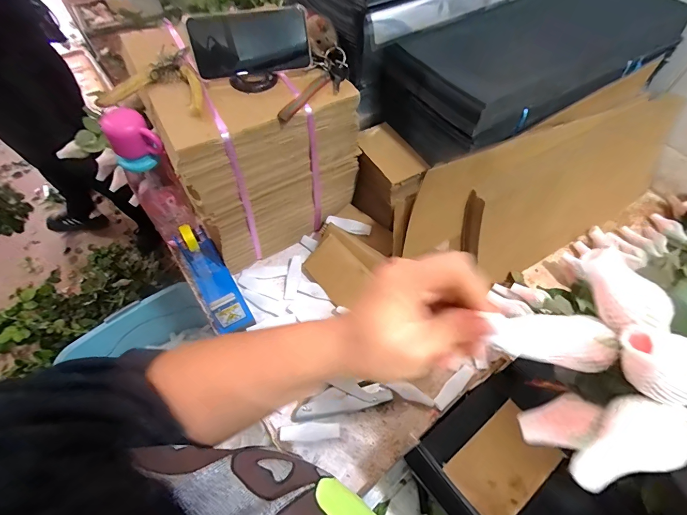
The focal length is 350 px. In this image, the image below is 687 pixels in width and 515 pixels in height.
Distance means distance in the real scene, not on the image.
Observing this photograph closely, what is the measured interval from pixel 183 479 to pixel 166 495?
0.012 metres

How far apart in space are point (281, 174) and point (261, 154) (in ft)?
0.177

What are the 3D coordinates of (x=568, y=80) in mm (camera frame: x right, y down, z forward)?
(347, -273, 533)

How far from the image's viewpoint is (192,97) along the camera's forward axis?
49.7 cm

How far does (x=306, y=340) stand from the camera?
0.797 feet

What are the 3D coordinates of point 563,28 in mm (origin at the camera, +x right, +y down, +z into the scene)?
(356, -370, 559)

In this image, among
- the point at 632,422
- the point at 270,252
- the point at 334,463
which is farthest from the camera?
the point at 270,252

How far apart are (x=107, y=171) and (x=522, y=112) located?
90.5 centimetres

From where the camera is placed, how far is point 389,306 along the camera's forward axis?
206 mm

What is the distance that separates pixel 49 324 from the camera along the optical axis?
4.972 feet

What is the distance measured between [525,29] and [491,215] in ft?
0.998

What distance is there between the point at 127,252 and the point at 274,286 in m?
1.784

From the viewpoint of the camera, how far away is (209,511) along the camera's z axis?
0.169 metres

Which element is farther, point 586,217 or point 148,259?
point 148,259

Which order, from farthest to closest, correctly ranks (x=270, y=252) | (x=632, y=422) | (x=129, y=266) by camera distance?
(x=129, y=266)
(x=270, y=252)
(x=632, y=422)

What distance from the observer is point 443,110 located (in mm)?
525

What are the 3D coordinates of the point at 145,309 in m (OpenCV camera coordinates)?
(-0.715, 0.187, 1.246)

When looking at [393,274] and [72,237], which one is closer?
[393,274]

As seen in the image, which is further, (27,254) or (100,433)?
(27,254)

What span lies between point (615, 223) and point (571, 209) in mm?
177

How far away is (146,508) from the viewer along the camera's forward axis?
0.160 meters

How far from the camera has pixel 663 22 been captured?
1.995ft

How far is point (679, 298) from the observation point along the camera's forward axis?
0.205 metres
